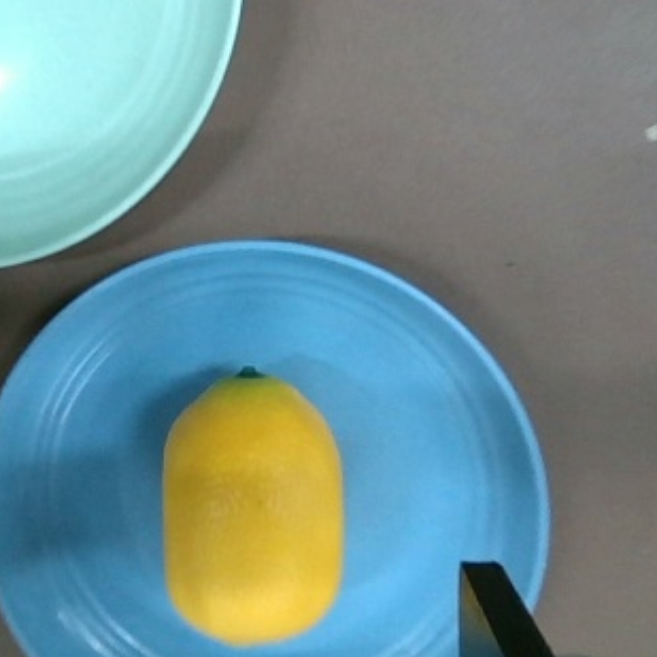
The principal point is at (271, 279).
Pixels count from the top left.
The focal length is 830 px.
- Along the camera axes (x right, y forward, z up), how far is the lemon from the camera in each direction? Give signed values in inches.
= (-0.2, 9.4, -2.9)
